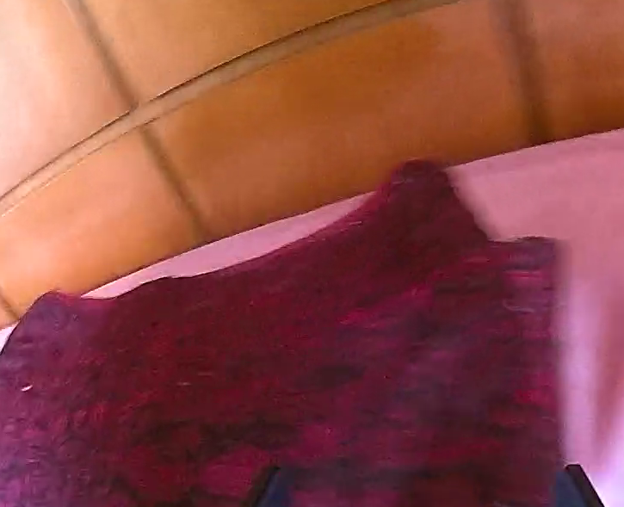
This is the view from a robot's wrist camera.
Assess if the spot at (x=25, y=180) is at a larger distance from the camera than the spot at (x=60, y=31). -> yes
Find the distance between the spot at (x=186, y=2) and the camera. A rough figure will do. -> 0.43 m
How far is the spot at (x=377, y=55) away from the spot at (x=502, y=9)? A rough figure will do. -> 0.11 m
